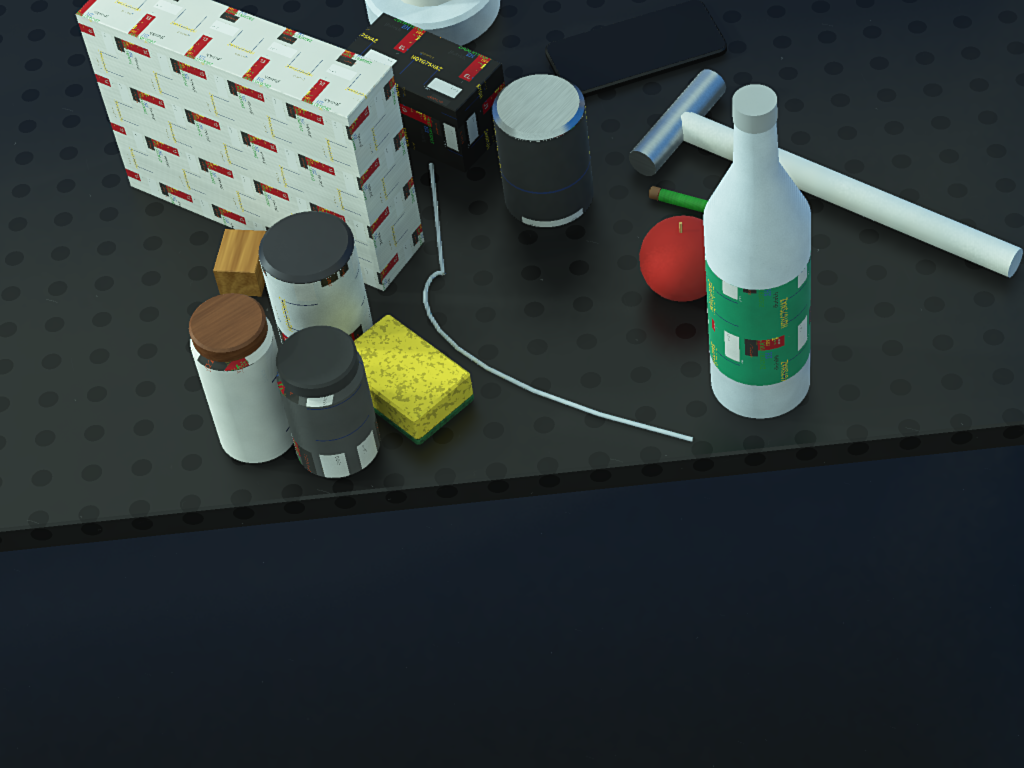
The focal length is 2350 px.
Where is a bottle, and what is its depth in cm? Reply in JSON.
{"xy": [758, 270], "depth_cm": 165.5}
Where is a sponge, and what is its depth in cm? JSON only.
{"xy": [411, 380], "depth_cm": 180.2}
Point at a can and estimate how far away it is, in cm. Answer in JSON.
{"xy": [543, 150], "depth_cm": 185.5}
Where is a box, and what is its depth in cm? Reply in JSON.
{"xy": [255, 122], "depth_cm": 182.5}
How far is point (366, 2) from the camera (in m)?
2.08
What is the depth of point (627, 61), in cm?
203.2
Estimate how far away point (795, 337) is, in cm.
172.7
